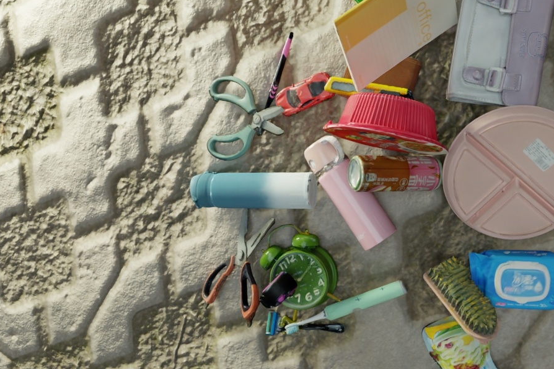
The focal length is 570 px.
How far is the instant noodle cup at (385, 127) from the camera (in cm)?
87.7
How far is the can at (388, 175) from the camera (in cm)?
90.9
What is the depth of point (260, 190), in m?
0.95
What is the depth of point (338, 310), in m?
0.97
